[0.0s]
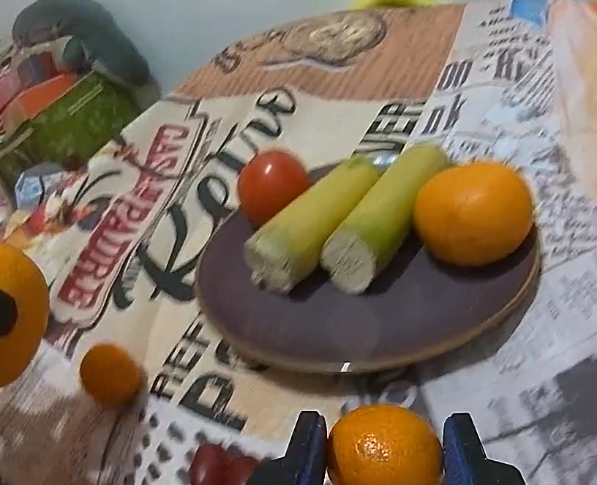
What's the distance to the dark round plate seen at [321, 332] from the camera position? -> 21.6 cm
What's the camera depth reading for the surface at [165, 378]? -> 23.5 cm
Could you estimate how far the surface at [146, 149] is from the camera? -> 46.6 cm
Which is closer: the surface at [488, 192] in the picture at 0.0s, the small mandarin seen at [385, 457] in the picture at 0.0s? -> the small mandarin seen at [385, 457] in the picture at 0.0s
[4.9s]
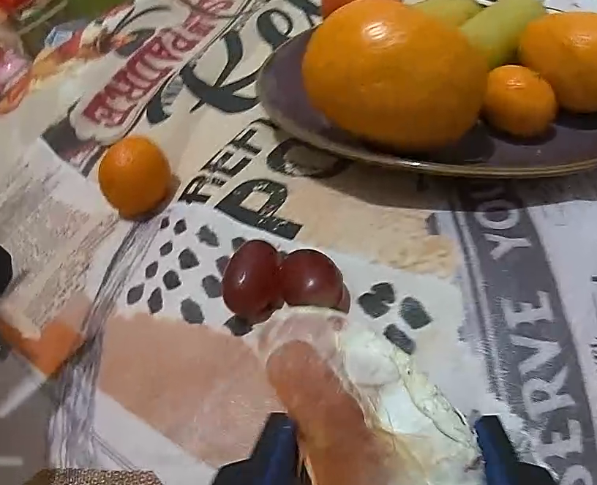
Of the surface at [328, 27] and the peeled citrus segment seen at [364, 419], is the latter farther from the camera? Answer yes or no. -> no
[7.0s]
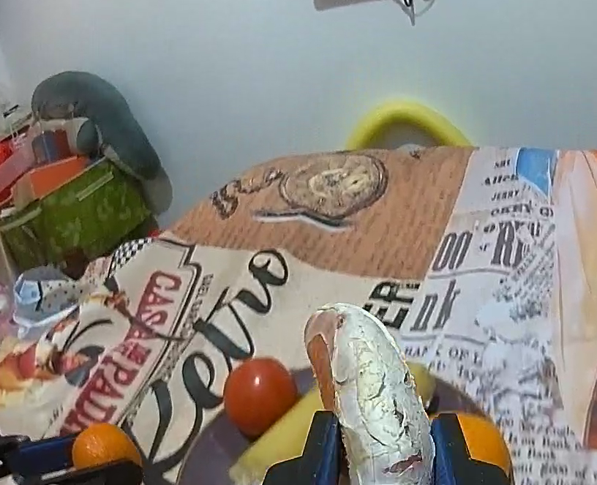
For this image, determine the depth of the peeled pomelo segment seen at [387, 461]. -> 9.8 cm
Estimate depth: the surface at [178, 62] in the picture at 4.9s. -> 33.3 cm
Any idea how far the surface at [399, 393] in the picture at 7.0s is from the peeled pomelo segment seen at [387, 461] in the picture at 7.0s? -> 1.8 cm
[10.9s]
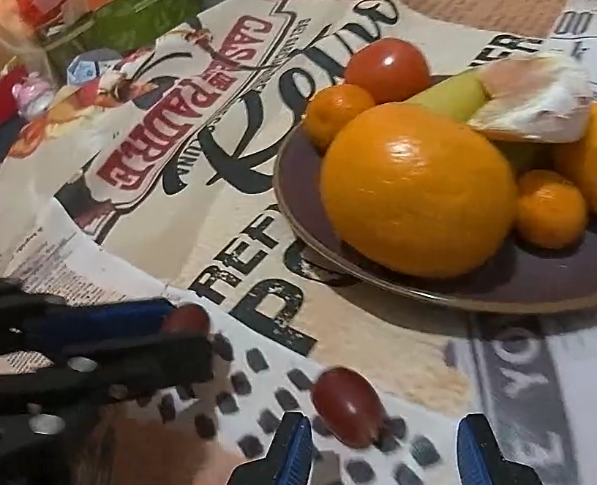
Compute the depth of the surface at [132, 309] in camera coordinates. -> 14.8 cm
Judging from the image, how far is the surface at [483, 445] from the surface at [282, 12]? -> 45.6 cm
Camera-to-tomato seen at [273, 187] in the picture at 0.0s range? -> 27.5 cm
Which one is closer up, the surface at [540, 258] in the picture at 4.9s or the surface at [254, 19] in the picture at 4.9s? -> the surface at [540, 258] in the picture at 4.9s
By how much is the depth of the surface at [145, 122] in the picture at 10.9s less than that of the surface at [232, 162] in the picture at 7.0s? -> 118.8 cm
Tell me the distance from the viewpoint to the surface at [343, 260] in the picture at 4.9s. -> 15.6 cm
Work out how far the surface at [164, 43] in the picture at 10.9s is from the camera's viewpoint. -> 38.2 cm
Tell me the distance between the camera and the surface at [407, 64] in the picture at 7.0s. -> 114.7 cm
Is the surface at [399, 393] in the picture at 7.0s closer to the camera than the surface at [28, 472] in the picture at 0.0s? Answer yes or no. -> yes
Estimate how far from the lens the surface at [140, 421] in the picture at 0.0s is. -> 22.1 cm
